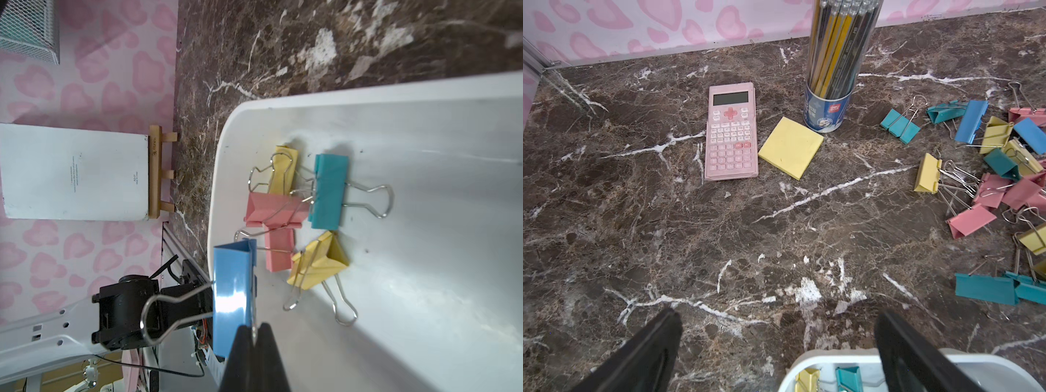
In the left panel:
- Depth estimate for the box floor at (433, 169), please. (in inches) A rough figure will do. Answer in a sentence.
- The depth of the box floor at (433, 169) is 5 inches.
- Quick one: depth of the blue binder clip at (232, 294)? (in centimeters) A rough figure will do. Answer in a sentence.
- In camera coordinates, the blue binder clip at (232, 294) has a depth of 11 centimeters.
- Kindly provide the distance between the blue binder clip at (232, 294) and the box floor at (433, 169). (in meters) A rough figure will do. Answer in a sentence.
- The distance separating the blue binder clip at (232, 294) and the box floor at (433, 169) is roughly 0.12 meters.
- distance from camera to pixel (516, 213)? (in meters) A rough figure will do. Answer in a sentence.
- Measured from the camera, pixel (516, 213) is 0.11 meters away.
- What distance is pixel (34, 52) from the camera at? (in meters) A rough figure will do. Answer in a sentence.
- Pixel (34, 52) sits 0.42 meters from the camera.
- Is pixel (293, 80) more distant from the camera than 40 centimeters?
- no
